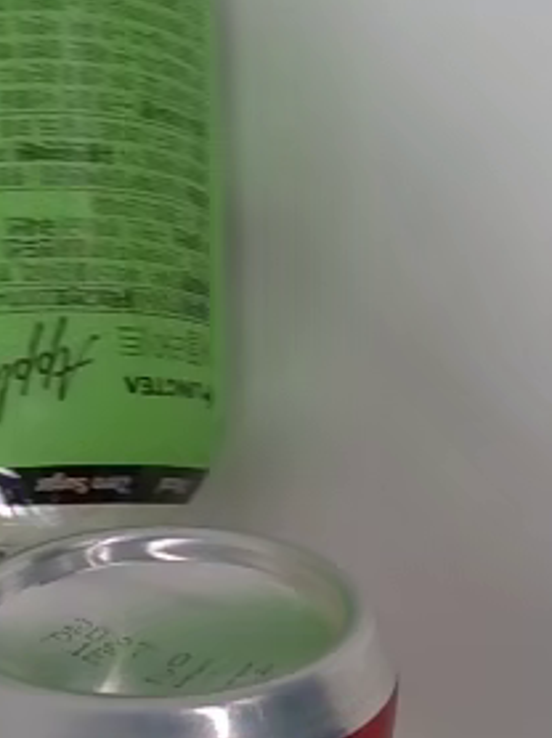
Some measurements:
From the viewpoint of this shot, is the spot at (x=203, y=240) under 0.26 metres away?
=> yes
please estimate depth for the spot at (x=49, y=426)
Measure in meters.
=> 0.165
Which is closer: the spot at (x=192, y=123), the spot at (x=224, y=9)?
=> spot at (x=192, y=123)
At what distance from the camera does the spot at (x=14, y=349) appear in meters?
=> 0.165
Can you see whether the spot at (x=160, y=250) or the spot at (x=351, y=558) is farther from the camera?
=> spot at (x=351, y=558)
